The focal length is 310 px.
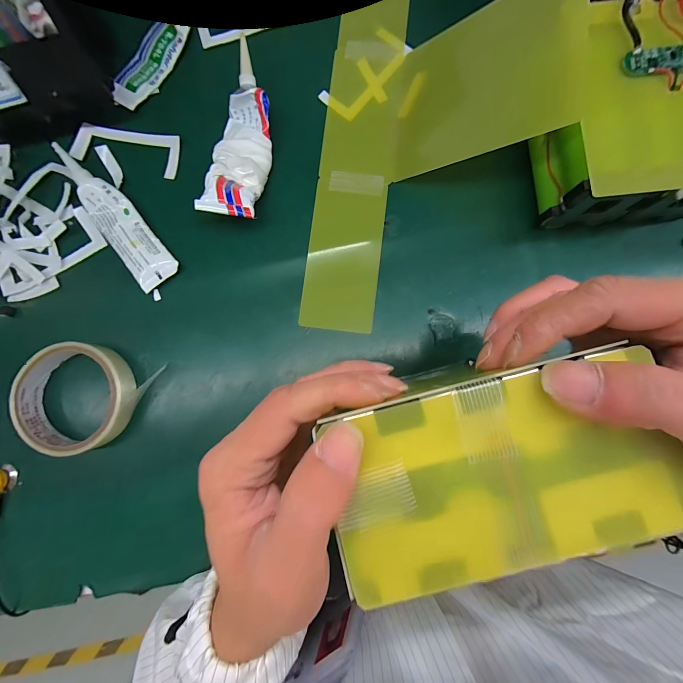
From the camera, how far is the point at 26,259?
0.279m

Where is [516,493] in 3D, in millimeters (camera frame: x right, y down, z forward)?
(68, 59, 118)

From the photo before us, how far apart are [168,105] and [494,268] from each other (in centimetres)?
36.1

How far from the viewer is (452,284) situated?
0.276m

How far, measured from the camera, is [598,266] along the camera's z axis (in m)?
0.275

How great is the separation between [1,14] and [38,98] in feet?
0.179

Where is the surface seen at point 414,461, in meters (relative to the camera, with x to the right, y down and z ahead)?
(0.029, 0.047, 0.120)

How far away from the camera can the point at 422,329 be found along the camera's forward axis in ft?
0.897

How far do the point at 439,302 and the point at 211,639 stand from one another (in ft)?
0.875

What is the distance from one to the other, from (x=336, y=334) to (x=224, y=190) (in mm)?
153

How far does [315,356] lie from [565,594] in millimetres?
242

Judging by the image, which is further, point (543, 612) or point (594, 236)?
point (594, 236)

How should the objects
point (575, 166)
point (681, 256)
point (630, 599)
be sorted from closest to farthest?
point (630, 599)
point (575, 166)
point (681, 256)

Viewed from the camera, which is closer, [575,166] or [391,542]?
[391,542]

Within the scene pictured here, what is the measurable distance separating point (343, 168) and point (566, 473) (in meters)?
0.289

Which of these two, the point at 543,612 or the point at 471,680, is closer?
the point at 471,680

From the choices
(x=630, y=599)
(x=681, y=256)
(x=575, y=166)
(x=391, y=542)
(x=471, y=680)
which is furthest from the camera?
(x=681, y=256)

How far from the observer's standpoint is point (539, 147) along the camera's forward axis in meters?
0.261

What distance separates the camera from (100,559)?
0.992 ft

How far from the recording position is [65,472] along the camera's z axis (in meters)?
0.295

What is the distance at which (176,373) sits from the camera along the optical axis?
0.891 feet

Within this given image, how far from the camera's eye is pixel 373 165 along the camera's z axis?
0.289 metres

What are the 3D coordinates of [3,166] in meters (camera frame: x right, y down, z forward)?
(-0.324, -0.168, 0.292)
